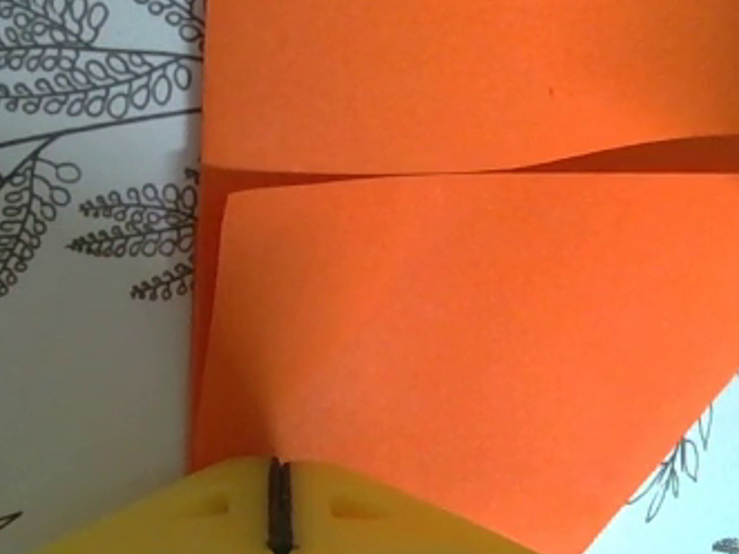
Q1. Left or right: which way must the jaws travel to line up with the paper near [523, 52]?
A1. Right

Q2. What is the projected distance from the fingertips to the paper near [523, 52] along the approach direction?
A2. About 2.7 centimetres

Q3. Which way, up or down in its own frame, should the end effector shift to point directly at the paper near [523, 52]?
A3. Up

